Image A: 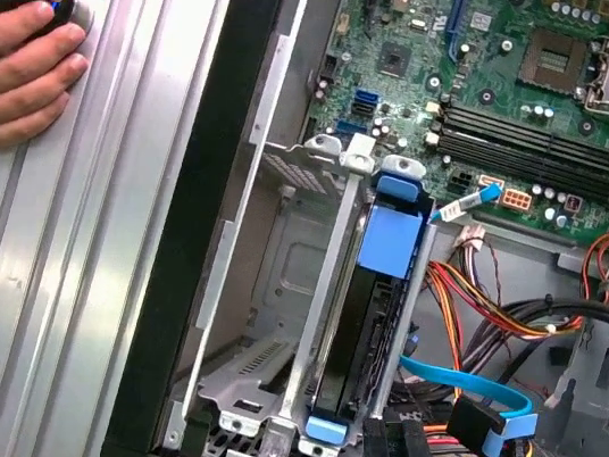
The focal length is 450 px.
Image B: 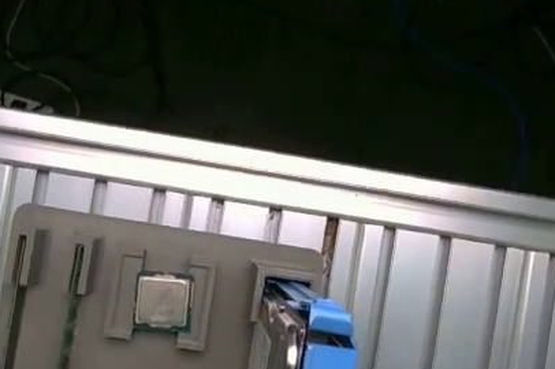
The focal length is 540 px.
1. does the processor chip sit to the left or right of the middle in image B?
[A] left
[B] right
[A] left
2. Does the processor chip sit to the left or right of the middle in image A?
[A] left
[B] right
[B] right
